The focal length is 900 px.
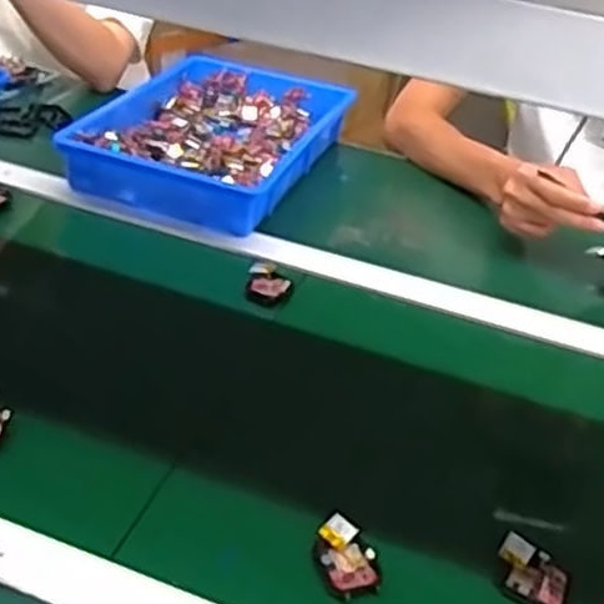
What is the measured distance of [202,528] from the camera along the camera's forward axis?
61.5cm

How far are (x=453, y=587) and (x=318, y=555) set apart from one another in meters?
0.089

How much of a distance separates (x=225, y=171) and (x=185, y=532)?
0.471 metres

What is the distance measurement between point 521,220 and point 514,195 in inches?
1.08

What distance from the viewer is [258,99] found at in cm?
115.2

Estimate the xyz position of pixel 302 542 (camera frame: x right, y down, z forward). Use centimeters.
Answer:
(0.0, 15.8, 60.6)

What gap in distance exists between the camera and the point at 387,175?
1.111 metres

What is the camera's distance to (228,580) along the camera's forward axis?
595 mm

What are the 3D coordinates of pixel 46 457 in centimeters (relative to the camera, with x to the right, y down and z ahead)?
(-18.3, 11.1, 65.1)

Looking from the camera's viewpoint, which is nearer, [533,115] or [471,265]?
[471,265]

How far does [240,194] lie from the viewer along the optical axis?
88.3 centimetres

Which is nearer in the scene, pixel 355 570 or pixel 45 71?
pixel 355 570

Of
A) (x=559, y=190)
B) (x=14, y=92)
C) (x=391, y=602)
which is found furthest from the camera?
(x=14, y=92)

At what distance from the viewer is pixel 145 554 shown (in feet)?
1.970

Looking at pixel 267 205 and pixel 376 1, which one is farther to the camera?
pixel 267 205

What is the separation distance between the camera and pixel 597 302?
974 mm

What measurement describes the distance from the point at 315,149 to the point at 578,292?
33.5 centimetres

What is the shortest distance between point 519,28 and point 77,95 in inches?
37.06

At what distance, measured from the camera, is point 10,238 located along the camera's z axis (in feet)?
4.091

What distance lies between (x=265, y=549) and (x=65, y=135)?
20.02 inches

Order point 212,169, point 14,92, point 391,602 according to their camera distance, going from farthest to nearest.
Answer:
point 14,92
point 212,169
point 391,602

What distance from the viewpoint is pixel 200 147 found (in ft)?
3.374

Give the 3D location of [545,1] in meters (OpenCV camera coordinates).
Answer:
(0.092, -0.113, 0.330)
